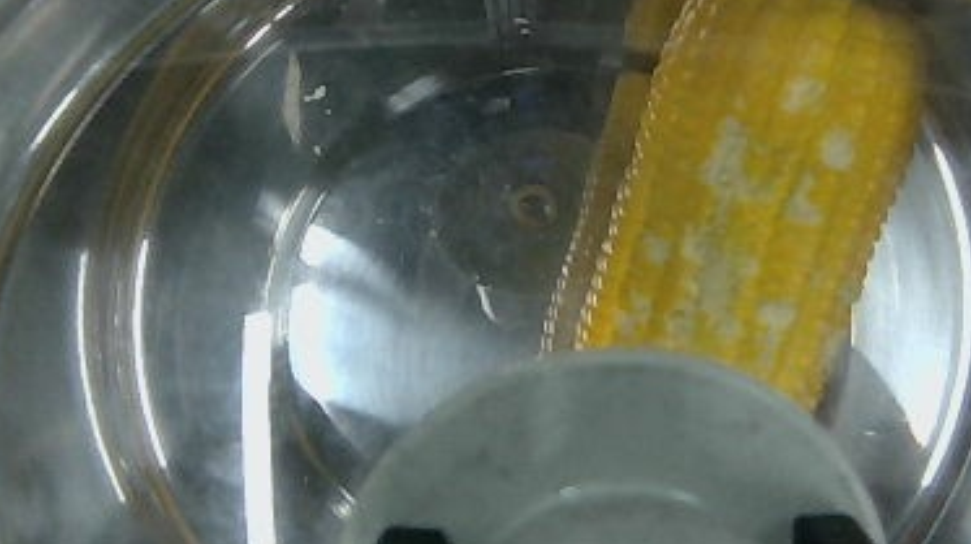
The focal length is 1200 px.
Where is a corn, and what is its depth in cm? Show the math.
Pixel: (774, 136)
Endpoints: (636, 137), (878, 225)
Span in the image = √((878 - 636)² + (225 - 137)²) = 258 px
Actual span ≈ 4.8 cm
Distance = focal length × actual span / span in the image = 1200 × 4.8 / 258 = 22.3 cm
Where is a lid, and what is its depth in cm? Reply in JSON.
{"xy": [196, 167], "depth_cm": 25.3}
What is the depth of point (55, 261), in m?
0.22
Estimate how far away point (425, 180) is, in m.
0.28
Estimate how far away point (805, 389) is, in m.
0.23
